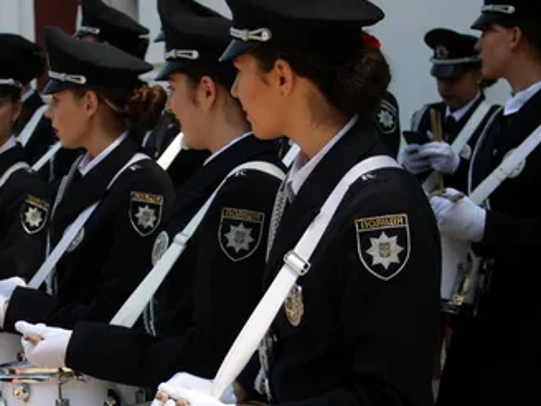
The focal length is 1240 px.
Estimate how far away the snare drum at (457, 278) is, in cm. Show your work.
Endpoints: (453, 239), (452, 311)
True size ≈ 21.7 cm
Apparent size = √((453 - 452)² + (311 - 239)²) = 72 px
Depth = focal length · true size / apparent size = 1240 · 21.7 / 72 = 373.7 cm
